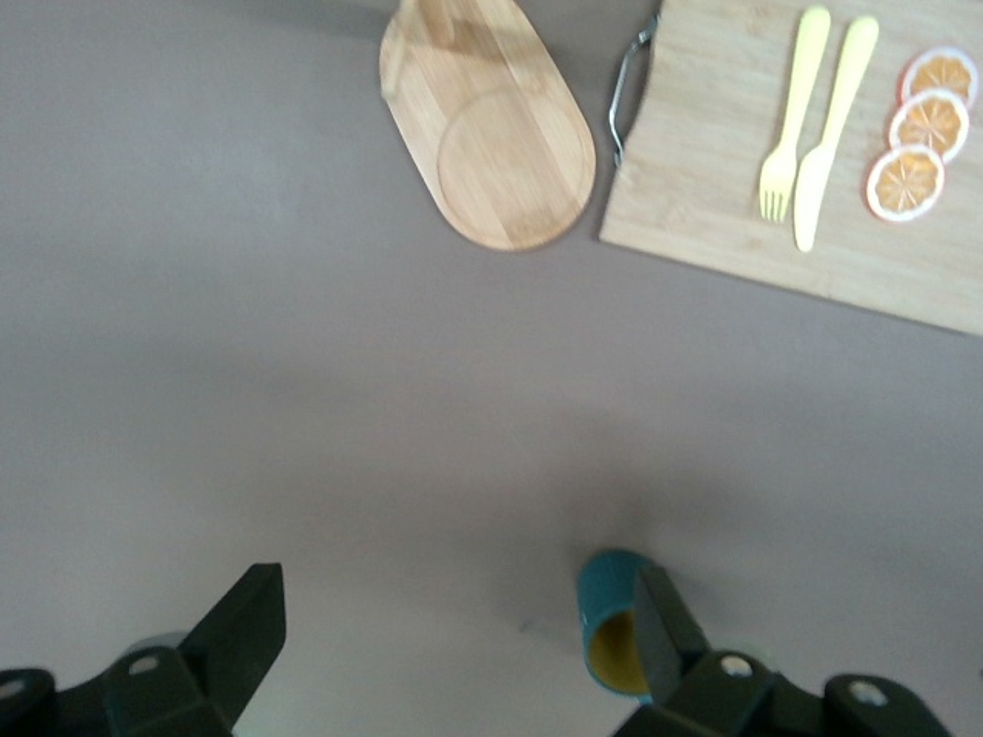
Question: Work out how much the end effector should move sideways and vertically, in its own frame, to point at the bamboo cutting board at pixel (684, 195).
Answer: 6.3 inches to the right and 7.0 inches up.

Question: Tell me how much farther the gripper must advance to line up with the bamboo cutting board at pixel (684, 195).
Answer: About 13.0 inches.

